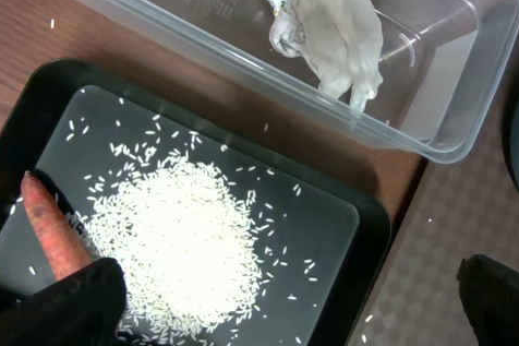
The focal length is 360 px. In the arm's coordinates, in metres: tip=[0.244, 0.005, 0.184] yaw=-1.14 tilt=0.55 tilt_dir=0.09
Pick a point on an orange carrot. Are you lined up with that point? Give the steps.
Orange carrot: pixel (52, 238)
Spot straight below the gripper: (239, 204)
Gap right in the image ≈ -0.128 m
Gap up in the image ≈ -0.020 m
Image right, in the arm's axes = (cos(yaw), sin(yaw)) = (cos(-1.14), sin(-1.14)) = (0.418, -0.909)
Image up, in the arm's axes = (-sin(yaw), cos(yaw)) = (0.909, 0.418)
Move = gap right × image right + gap up × image up = -0.128 × (0.418, -0.909) + (-0.020) × (0.909, 0.418) = (-0.072, 0.108) m
Target = tip + move = (0.244, 0.005) + (-0.072, 0.108) = (0.172, 0.113) m
Distance to move = √((-0.072)² + 0.108²) = 0.130 m
Lined up (within 0.02 m)? 0.130 ≥ 0.02, so no
